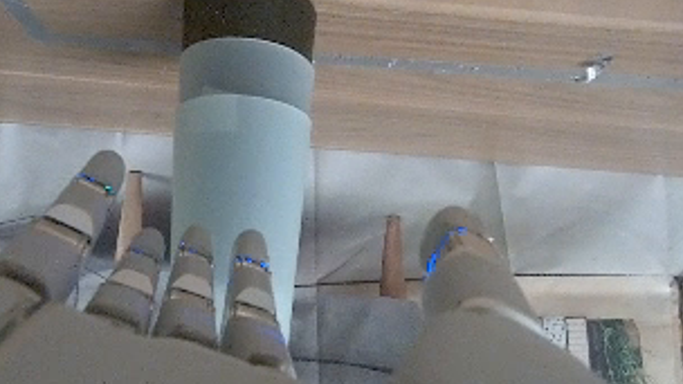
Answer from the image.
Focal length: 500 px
Input: Which would the camera see as farther away: pixel (79,113) or pixel (331,28)?
Output: Pixel (79,113).
Input: Distance from camera to pixel (349,95): does it exceed 20 cm?
Output: Yes.
Input: Please compare pixel (625,86) and pixel (304,252) and say which is nearer to the camera.
Output: Pixel (625,86).
Input: Compare the depth of pixel (520,106) and pixel (533,3); which is closer to the camera?
Output: Pixel (533,3).
Input: Please estimate how far pixel (79,113) lies from pixel (625,86). [centimeters] Round it.
Output: ~56 cm.
Input: Could you tell me how far apart pixel (520,106) and pixel (349,95) really are, in centimeters? Round it.
Output: ~16 cm.
Input: Estimate the distance that separates pixel (533,3) and pixel (331,28). [centimeters] Round it.
Output: ~13 cm.
